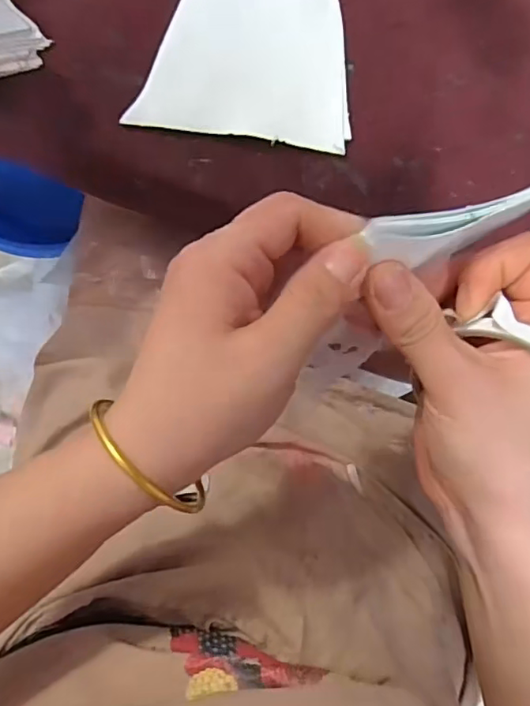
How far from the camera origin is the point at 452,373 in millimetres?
210

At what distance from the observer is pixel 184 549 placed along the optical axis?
0.303 metres

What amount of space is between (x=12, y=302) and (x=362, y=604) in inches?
32.94

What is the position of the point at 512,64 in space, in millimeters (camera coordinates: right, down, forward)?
(144, -168, 326)

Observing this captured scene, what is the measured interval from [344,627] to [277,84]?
0.991ft

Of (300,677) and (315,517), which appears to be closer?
(300,677)

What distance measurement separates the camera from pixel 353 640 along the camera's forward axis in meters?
0.296

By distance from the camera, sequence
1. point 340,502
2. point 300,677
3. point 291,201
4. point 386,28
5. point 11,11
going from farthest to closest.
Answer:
point 340,502
point 386,28
point 11,11
point 300,677
point 291,201

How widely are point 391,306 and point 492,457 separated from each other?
67 millimetres

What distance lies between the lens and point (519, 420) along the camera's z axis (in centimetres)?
20.4

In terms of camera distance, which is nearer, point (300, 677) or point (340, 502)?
point (300, 677)

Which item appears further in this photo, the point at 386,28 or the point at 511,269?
the point at 386,28

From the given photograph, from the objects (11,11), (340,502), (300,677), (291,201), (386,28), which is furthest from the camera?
(340,502)

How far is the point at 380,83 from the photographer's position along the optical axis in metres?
0.325

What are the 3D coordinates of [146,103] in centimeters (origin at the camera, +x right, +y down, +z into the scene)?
(-6.6, -13.9, 31.0)

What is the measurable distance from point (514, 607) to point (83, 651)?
7.46 inches

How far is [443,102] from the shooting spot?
1.074 ft

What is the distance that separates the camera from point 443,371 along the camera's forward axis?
211 mm

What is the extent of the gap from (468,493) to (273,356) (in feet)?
0.314

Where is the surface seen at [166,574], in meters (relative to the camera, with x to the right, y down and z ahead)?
(-0.050, 0.113, 0.282)

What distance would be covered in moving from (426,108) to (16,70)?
232 millimetres

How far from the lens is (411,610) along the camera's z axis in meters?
0.333

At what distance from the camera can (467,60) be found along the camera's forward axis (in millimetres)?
326
